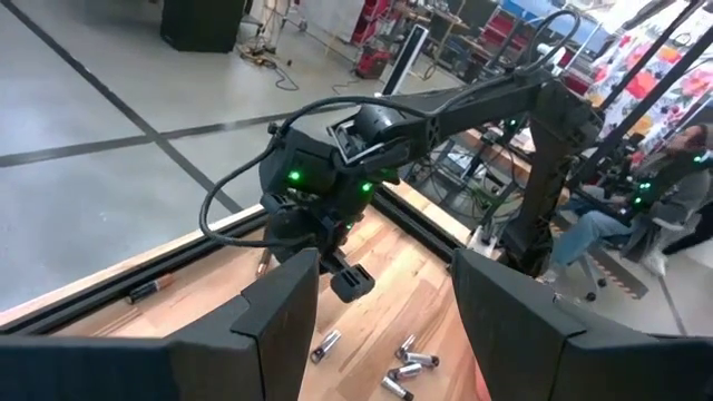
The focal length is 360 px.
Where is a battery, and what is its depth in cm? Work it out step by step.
Location: (332, 338)
Edges: (311, 361), (338, 332)
Size in the image = sqrt((338 - 311)**2 + (361 - 332)**2) = 40 px
Actual size ~ 5.1 cm
Depth = focal length * actual size / size in the image = 360 * 5.1 / 40 = 45.9 cm
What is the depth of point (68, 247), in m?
1.356
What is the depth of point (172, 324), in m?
0.390
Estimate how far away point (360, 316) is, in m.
0.517
